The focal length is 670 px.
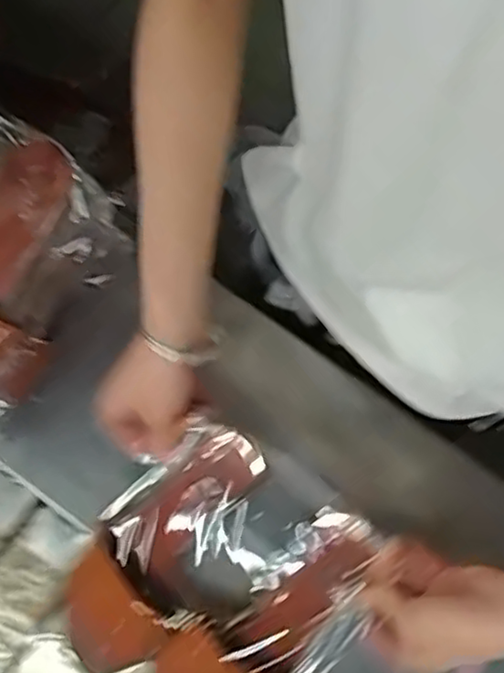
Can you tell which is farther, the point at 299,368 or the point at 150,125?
the point at 299,368

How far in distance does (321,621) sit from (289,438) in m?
0.20

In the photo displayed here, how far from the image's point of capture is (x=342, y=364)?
0.67 m

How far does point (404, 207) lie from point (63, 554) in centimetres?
41.0

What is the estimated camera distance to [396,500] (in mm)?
618

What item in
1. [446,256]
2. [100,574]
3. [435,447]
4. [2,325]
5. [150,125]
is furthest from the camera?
[435,447]

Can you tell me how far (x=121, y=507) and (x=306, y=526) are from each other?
13.9 centimetres

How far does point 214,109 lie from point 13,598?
0.42 metres

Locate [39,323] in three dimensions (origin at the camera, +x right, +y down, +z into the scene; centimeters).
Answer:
(-16.7, -1.0, 52.4)

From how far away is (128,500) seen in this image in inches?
19.84

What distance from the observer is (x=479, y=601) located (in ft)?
1.37

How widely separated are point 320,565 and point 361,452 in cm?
16.4

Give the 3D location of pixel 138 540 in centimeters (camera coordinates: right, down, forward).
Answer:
(-8.3, 14.8, 48.8)

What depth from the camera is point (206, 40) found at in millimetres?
389

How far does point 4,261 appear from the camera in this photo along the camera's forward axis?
45.9 centimetres

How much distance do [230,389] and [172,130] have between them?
0.945 feet

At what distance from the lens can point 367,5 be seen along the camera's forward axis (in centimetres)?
26.9

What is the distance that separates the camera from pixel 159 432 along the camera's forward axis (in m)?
0.49

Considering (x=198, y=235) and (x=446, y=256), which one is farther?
(x=198, y=235)

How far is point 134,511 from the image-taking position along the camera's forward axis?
1.630 feet

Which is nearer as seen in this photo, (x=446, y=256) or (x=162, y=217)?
(x=446, y=256)

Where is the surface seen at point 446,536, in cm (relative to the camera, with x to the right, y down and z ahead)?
(16.9, 17.4, 59.0)

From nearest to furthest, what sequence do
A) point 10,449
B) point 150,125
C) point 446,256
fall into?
point 446,256
point 150,125
point 10,449
